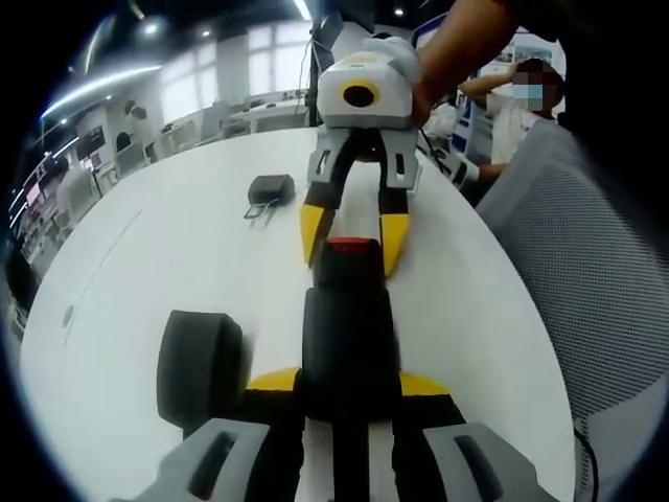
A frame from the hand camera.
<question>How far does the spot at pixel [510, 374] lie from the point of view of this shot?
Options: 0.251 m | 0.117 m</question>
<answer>0.117 m</answer>
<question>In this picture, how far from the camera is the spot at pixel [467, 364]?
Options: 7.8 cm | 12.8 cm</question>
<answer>12.8 cm</answer>
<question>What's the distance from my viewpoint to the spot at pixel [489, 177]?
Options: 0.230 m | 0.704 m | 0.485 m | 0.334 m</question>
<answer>0.704 m</answer>
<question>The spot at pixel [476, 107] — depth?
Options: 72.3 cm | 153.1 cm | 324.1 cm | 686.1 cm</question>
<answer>72.3 cm</answer>
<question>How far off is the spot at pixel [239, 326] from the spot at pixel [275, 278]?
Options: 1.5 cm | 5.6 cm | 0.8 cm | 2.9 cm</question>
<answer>5.6 cm</answer>
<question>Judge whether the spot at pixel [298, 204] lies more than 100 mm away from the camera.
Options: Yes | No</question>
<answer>Yes</answer>
